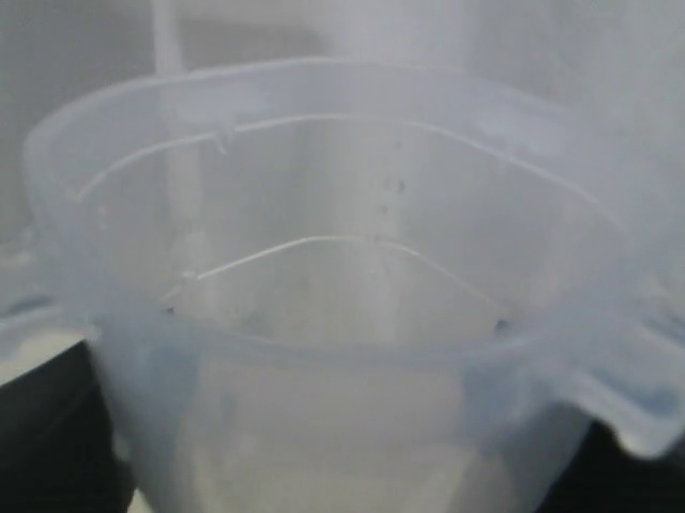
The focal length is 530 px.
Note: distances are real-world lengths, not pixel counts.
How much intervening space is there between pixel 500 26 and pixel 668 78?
10.3cm

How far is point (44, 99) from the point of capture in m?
0.321

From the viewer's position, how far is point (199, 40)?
0.963 feet

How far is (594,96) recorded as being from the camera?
31.1 cm

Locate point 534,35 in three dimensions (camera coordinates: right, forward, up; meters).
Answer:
(0.109, 0.298, 0.110)

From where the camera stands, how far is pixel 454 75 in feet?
1.011

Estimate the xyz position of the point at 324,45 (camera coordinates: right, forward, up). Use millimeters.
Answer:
(-9, 295, 105)

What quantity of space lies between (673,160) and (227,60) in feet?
0.898

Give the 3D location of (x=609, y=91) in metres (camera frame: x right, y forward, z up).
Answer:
(0.156, 0.309, 0.082)

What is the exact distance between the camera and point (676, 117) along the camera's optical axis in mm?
314

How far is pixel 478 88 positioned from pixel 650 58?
9.5 cm

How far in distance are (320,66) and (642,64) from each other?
184 millimetres

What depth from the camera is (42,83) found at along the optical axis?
31.6 centimetres

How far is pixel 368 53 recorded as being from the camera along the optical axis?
11.81 inches

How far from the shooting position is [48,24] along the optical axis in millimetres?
298

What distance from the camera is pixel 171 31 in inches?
11.47

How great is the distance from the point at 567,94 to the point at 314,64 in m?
0.149

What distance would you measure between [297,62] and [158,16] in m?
0.077
